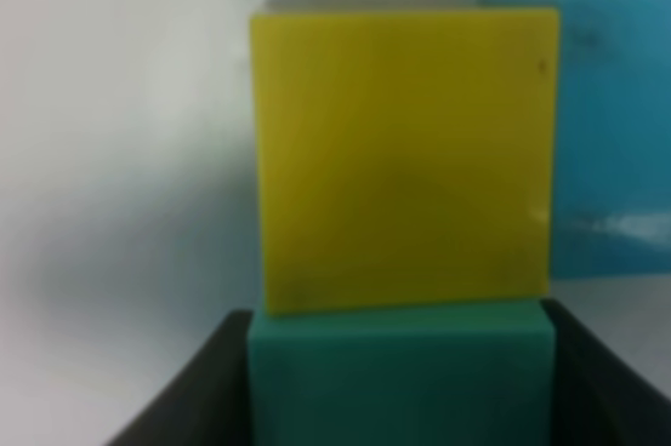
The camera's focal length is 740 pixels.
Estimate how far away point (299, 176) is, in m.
0.110
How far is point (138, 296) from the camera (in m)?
0.145
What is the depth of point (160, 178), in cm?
14.1
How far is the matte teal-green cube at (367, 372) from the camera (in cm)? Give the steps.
Real size ≈ 4.6 cm
Edge pixels: (249, 372), (553, 372)
Size in the image = 553 - 249 = 304 px
Distance from the camera = focal length · real size / size in the image = 740 · 4.6 / 304 = 11.2 cm
